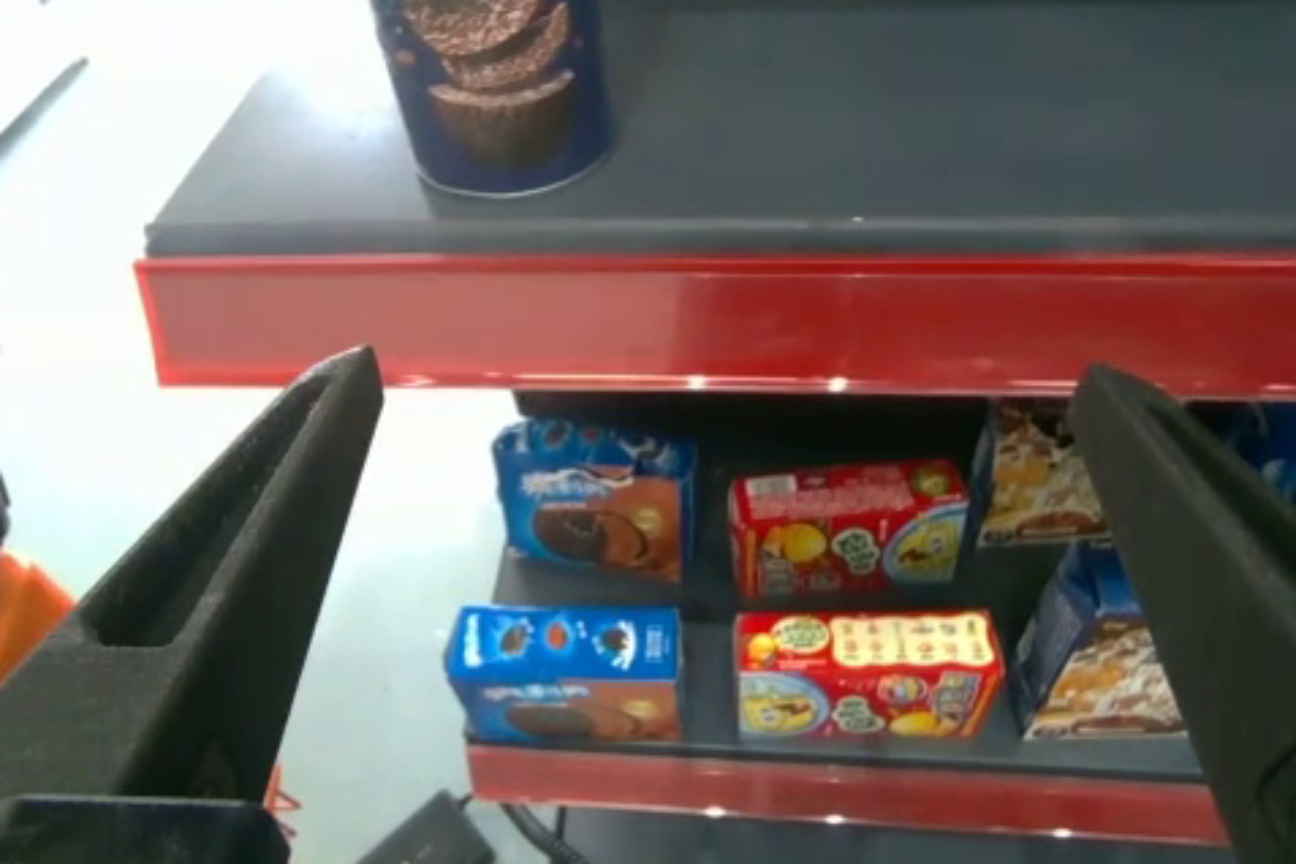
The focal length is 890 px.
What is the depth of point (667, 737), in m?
0.547
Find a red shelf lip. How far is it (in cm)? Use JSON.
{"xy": [1286, 327], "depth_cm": 24.1}
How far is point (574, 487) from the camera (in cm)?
59.9
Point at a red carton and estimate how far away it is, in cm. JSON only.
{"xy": [846, 672], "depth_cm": 49.9}
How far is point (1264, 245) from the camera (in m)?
0.237
